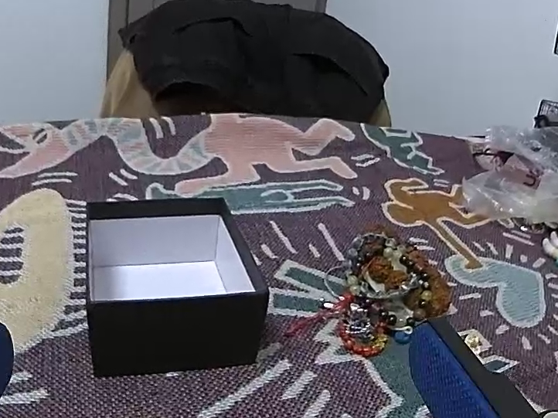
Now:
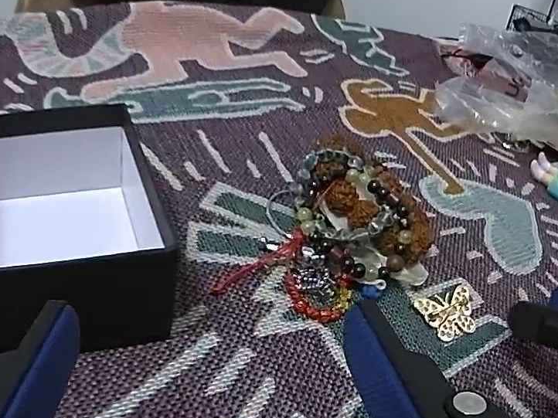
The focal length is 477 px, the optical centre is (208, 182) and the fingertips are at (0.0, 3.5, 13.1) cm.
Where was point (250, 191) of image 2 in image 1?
[311, 266]
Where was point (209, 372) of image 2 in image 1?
[284, 385]
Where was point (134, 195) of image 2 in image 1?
[226, 265]
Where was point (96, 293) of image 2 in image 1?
[209, 325]
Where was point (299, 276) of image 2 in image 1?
[348, 325]
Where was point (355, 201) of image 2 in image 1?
[390, 271]
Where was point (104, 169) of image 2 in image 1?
[203, 246]
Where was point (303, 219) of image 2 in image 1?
[352, 284]
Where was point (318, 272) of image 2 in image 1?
[362, 322]
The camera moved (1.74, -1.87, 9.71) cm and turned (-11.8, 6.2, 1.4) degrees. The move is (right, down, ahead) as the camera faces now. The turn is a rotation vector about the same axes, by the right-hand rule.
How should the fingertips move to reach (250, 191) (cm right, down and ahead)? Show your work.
Match in image 1: (311, 266)
Lens distortion: too large to triangulate
Depth by eye ~ 31.0 cm
Right of the camera = (x - centre x) * depth / focal length = (250 - 208) * 31.0 / 477 = 2.7 cm
Down from the camera = (y - centre y) * depth / focal length = (191 - 182) * 31.0 / 477 = 0.6 cm
From the fingertips = (right, down, depth) - fingertips = (2.7, 0.6, 31.0) - (0.0, 3.5, 13.1) = (2.7, -2.9, 17.9) cm
Between the fingers? no
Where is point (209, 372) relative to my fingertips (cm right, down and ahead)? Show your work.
Match in image 1: (284, 385)
Lens distortion: too large to triangulate
Depth by eye ~ 20.0 cm
Right of the camera ~ 0.1 cm
Down from the camera ~ 8.4 cm
From the fingertips = (right, down, depth) - fingertips = (0.1, 8.4, 20.0) - (0.0, 3.5, 13.1) = (0.1, 4.9, 6.9) cm
Between the fingers? no
